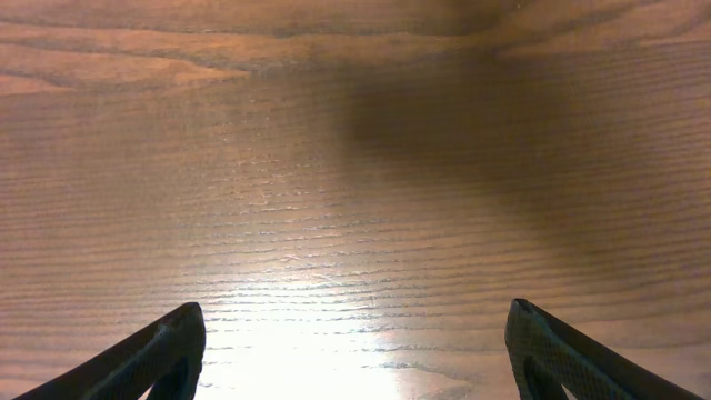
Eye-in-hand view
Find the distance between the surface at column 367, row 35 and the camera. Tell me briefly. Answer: About 19.7 centimetres.
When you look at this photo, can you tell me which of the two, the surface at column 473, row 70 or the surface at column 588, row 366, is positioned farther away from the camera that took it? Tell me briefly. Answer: That's the surface at column 473, row 70.
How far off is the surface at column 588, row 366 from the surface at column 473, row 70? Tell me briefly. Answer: About 16.8 centimetres.
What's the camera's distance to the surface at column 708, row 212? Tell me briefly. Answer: Its depth is about 19.4 centimetres.
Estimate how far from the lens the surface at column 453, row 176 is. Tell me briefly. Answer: Approximately 19.6 centimetres.
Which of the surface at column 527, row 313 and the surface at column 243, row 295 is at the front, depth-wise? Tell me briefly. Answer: It looks like the surface at column 527, row 313 is nearer.
